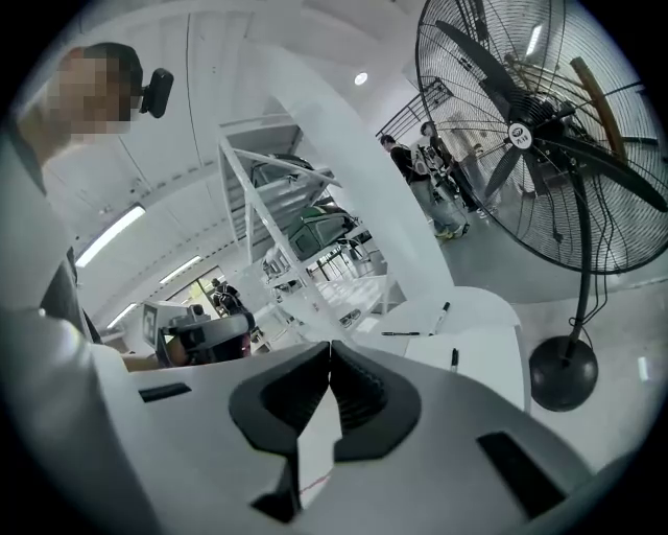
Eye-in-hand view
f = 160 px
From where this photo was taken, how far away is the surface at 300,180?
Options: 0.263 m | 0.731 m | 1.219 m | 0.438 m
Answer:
0.731 m
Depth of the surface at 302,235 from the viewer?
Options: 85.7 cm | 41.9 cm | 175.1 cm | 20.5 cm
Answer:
85.7 cm
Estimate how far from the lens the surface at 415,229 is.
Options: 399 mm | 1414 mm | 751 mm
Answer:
751 mm
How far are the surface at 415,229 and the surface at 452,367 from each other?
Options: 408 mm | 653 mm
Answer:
653 mm
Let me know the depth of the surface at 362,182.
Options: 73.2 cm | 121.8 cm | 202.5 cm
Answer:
73.2 cm
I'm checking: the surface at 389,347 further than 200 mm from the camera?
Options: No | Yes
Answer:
Yes
